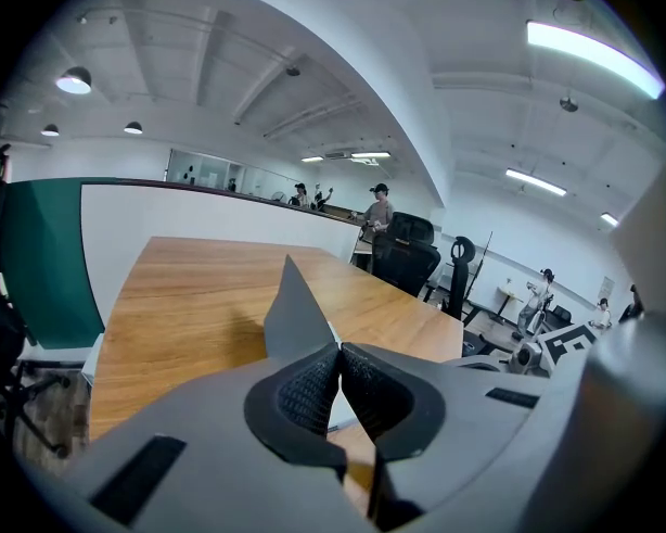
| the spot at (333,281) camera range | 66 cm |
| the spot at (226,294)–the spot at (257,182) distance | 619 cm |
| the spot at (445,207) camera range | 377 cm |
| measured distance the spot at (333,281) to the spot at (445,207) | 464 cm |
| real distance the spot at (423,213) to the spot at (422,197) | 50 cm |
| deeper object, the spot at (423,213) vs the spot at (257,182) | the spot at (257,182) |
